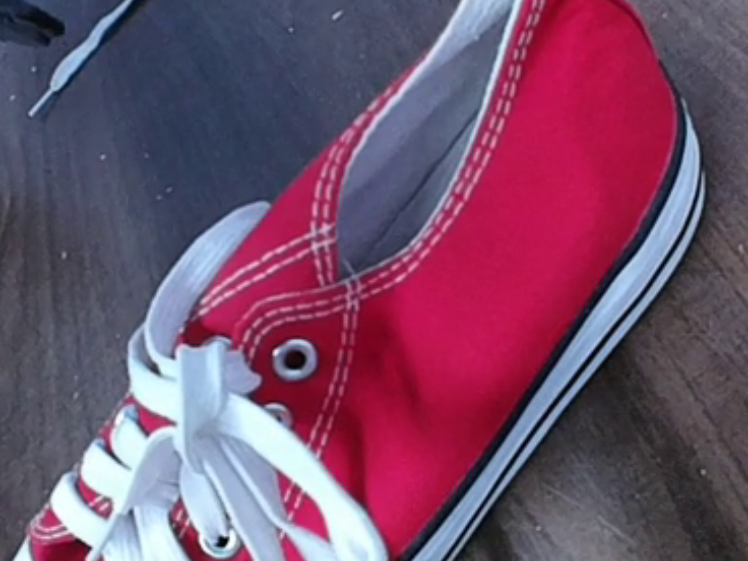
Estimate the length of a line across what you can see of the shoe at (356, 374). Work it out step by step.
Actual size ≈ 8.8 cm
Edges: (191, 247), (504, 487)
Size in the image = √((504 − 191)² + (487 − 247)²) = 394 px
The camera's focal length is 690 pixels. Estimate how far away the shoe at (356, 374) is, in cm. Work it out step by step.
Distance = focal length × actual size ÷ size in the image = 690 × 8.8 ÷ 394 = 15.4 cm
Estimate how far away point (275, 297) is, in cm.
14.3
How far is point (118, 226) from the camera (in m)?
0.271
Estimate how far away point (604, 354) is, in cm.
15.0
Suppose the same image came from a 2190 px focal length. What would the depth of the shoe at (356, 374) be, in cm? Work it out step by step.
Distance = focal length × actual size ÷ size in the image = 2190 × 8.8 ÷ 394 = 48.9 cm
